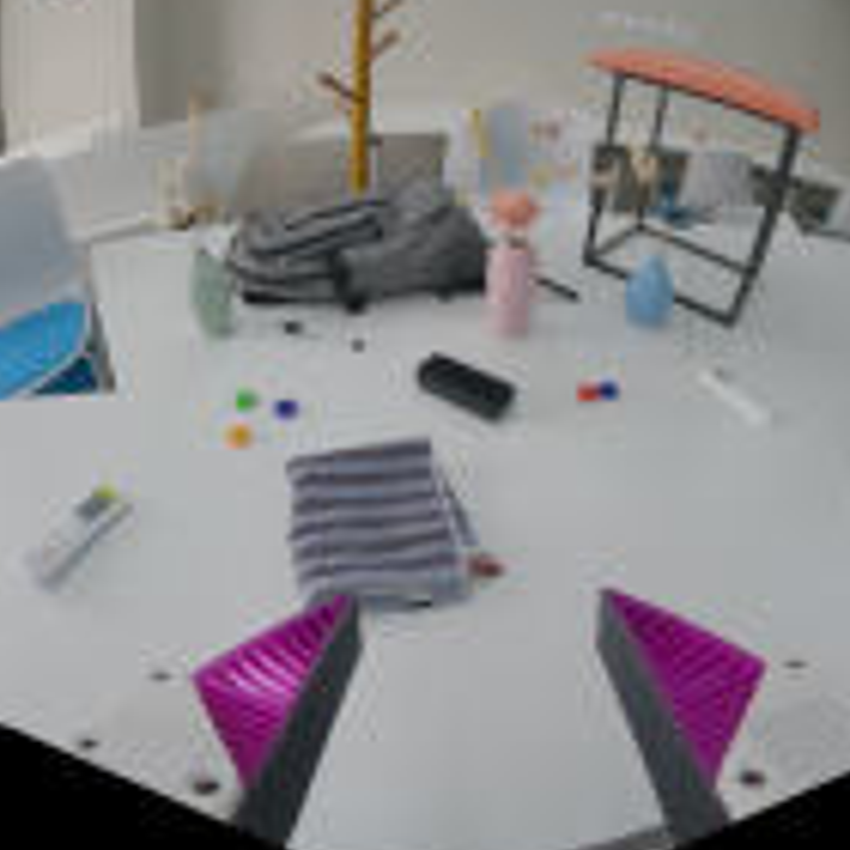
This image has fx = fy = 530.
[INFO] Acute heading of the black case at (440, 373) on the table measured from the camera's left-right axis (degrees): 35 degrees
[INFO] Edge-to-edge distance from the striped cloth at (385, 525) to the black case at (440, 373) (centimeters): 10.2 cm
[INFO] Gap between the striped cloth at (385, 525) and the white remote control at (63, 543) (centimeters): 20.4 cm
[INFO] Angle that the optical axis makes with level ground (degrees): 43 degrees
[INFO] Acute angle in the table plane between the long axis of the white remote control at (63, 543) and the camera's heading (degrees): 34 degrees
